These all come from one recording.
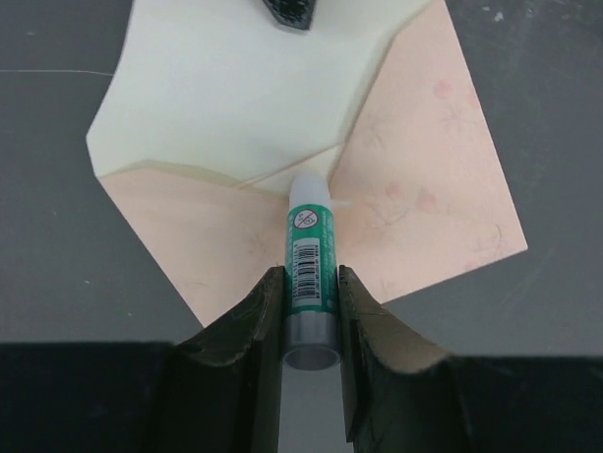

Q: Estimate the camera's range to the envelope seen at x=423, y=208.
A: 17.0cm
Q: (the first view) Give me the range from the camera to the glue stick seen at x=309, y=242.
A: 13.3cm
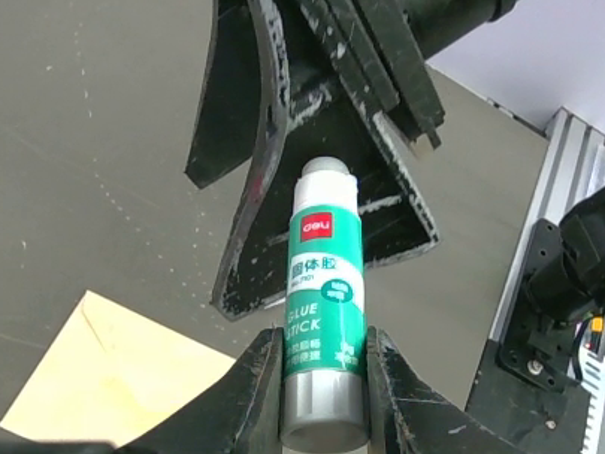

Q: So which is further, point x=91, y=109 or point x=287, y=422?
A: Point x=91, y=109
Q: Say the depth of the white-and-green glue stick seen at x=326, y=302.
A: 14.0cm
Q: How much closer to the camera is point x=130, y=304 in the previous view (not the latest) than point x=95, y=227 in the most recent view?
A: 27.0cm
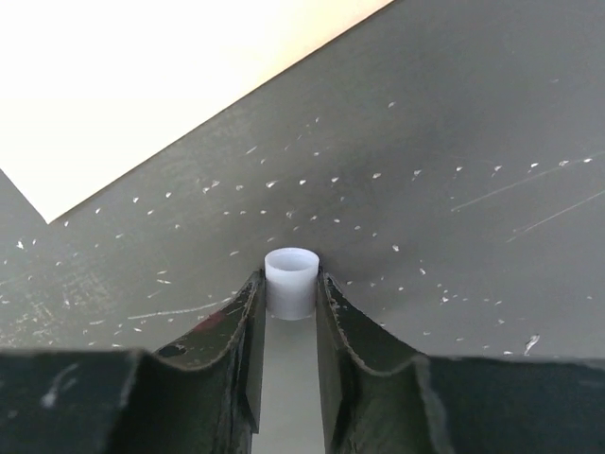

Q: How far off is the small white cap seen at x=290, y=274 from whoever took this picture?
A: 13.0cm
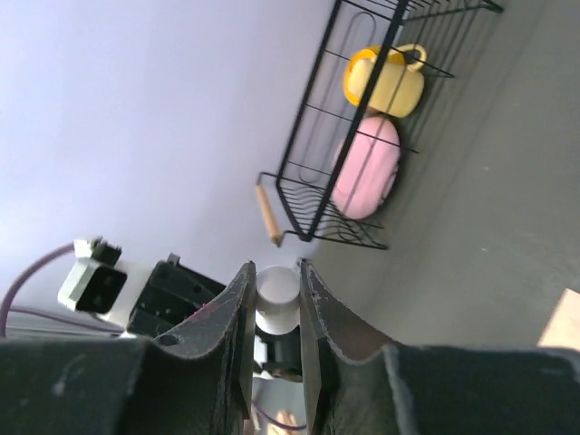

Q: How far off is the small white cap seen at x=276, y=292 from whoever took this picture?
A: 13.3cm
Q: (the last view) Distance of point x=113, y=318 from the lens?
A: 31.3cm
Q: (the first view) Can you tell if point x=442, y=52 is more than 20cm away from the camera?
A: No
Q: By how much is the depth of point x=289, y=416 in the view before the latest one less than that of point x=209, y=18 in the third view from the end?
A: 47.8cm
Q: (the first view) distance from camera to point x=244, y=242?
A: 18.6cm
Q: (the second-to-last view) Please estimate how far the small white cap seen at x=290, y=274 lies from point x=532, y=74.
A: 10.8cm
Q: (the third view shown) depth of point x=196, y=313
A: 15.8cm
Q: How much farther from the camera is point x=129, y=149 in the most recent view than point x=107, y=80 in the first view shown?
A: 55.7cm
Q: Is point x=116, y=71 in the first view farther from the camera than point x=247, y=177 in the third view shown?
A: Yes
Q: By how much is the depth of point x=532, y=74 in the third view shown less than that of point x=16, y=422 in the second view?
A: 25.6cm
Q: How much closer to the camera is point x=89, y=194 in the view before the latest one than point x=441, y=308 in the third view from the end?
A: 40.6cm
